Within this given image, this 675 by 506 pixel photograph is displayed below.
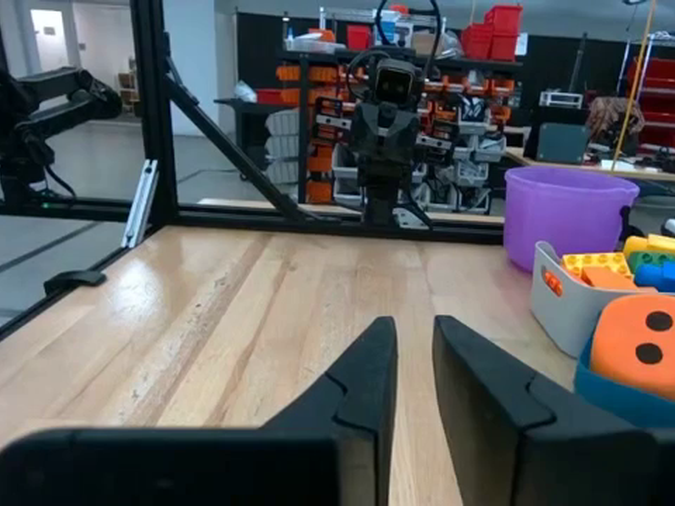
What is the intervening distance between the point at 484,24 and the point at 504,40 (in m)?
0.12

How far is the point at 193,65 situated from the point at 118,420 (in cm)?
521.1

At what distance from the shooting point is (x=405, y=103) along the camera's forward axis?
23.47 inches

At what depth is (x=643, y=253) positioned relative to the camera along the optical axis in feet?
1.50

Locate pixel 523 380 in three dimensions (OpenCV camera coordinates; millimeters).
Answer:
(29, 20, 69)

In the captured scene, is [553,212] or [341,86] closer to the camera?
[553,212]

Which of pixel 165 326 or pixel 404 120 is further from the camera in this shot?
pixel 404 120

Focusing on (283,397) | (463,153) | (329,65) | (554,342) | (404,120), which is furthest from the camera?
(329,65)

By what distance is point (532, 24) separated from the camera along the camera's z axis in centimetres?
443.3

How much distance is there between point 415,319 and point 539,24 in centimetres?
497.1

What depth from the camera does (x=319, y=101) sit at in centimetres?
248.2

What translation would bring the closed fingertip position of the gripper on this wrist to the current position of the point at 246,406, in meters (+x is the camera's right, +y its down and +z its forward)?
(-0.089, 0.103, 0.256)

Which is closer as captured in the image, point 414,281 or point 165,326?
point 165,326

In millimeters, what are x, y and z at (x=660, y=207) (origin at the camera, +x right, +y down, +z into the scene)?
(2811, -398, 3759)

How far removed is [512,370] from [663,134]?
481.3 centimetres

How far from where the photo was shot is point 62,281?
1.810 feet

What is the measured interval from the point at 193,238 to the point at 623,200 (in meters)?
0.62

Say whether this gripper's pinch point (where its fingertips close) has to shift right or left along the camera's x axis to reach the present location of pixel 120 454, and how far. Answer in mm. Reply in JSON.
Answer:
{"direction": "left", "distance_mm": 34}

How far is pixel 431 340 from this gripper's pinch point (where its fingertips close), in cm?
37.3

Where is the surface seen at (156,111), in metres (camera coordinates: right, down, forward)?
(-0.273, -0.215, 0.710)

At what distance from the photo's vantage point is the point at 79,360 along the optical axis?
415 millimetres

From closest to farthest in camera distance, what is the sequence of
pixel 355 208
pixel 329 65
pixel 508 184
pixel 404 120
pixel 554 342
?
1. pixel 554 342
2. pixel 404 120
3. pixel 508 184
4. pixel 355 208
5. pixel 329 65

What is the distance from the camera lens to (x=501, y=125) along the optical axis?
2.21 metres

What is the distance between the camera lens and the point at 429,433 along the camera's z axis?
33.9 centimetres

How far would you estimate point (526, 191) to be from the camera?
1.957 feet

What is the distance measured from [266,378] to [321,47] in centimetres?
233.2

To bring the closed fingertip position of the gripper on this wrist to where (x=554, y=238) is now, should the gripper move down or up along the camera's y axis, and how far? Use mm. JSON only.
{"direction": "up", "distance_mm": 39}
